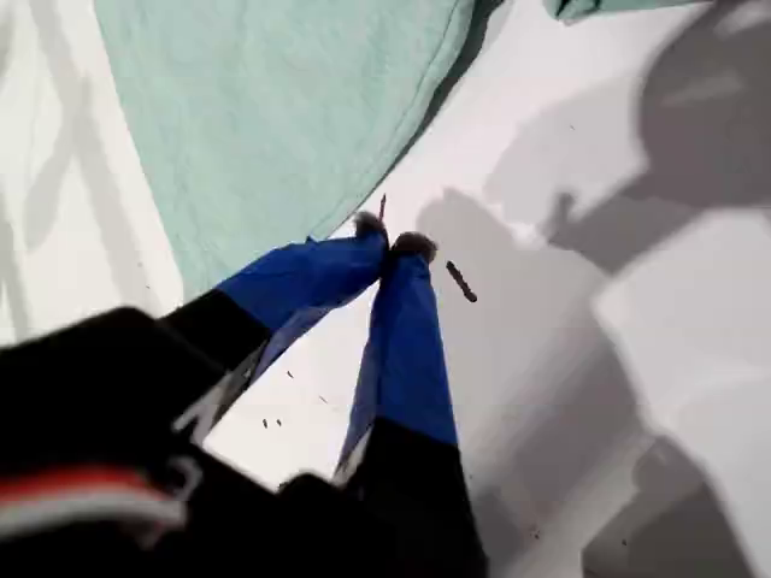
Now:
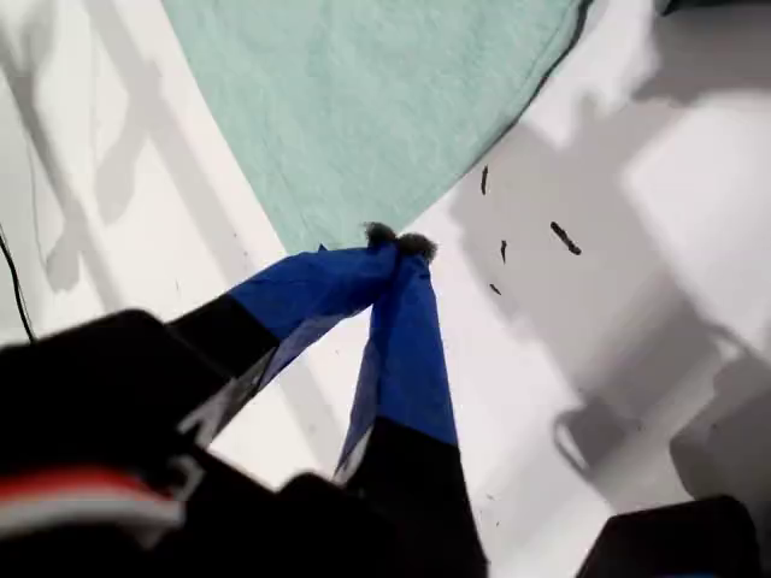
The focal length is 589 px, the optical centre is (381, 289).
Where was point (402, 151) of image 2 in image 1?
[302, 174]
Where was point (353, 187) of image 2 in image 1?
[252, 213]
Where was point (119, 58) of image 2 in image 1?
[59, 76]
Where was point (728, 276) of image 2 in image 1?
[638, 335]
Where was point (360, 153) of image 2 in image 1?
[262, 176]
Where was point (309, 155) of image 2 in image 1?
[213, 178]
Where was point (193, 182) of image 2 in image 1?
[108, 205]
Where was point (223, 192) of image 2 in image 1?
[134, 216]
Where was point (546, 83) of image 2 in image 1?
[447, 102]
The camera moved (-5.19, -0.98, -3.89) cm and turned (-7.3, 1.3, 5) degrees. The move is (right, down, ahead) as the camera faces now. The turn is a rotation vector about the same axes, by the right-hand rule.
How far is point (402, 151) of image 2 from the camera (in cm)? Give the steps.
Same point in image 1: (302, 174)
Lens distortion: small
Corrected for the turn = (302, 174) rotated by (7.3, -1.3, -5) degrees = (272, 102)
Parallax in x = 272 − 402 = -130 px
Pixels from centre = 272 − 381 = -109 px
Depth = (focal length × move right − pixels from centre × move ahead) ÷ parallax = (589 × (-5.19) − (-109) × (-3.89)) ÷ (-130) = (-3056.91 − 424.01) ÷ (-130) = -3480.92 ÷ (-130) = 26.8 cm
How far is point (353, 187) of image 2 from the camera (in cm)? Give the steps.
Same point in image 1: (252, 213)
Lens distortion: small
Corrected for the turn = (252, 213) rotated by (7.3, -1.3, -5) degrees = (225, 147)
Parallax in x = 225 − 353 = -128 px
Pixels from centre = 225 − 381 = -156 px
Depth = (focal length × move right − pixels from centre × move ahead) ÷ parallax = (589 × (-5.19) − (-156) × (-3.89)) ÷ (-128) = (-3056.91 − 606.84) ÷ (-128) = -3663.75 ÷ (-128) = 28.6 cm
